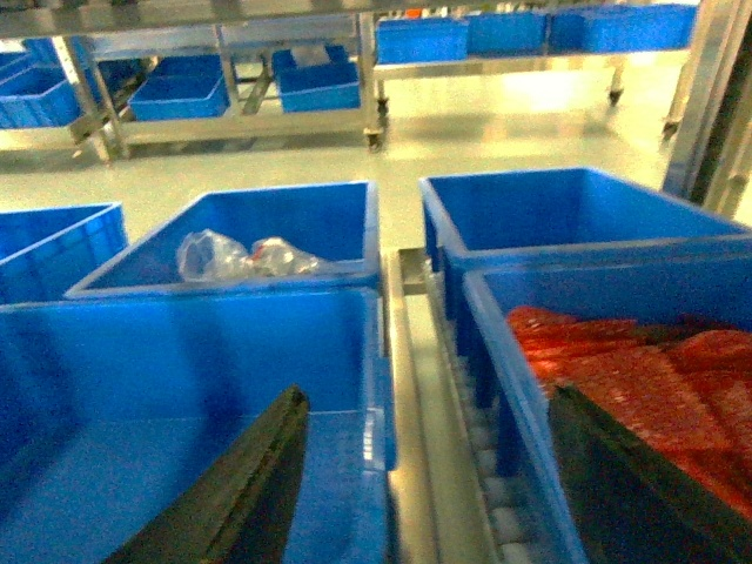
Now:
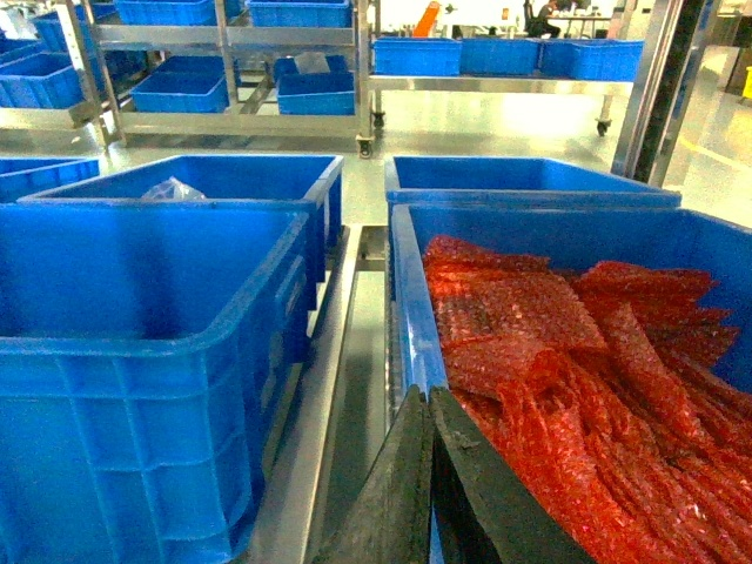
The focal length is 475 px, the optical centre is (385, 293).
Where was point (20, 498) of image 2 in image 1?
out of view
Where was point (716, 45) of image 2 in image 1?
out of view
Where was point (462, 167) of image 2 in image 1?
[501, 185]
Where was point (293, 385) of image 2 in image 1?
hidden
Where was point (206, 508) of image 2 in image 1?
out of view
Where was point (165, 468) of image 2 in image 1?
out of view
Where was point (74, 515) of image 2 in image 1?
out of view
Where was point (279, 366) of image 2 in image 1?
hidden
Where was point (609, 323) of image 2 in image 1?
[722, 409]
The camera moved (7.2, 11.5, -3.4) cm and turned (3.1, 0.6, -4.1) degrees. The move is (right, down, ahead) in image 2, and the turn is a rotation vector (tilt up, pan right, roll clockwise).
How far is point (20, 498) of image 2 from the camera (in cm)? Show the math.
Match in image 1: out of view, so can't triangulate
Estimated depth ≈ 27.8 cm
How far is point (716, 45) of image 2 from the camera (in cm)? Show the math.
Match in image 1: out of view, so can't triangulate
Estimated depth ≈ 72.1 cm
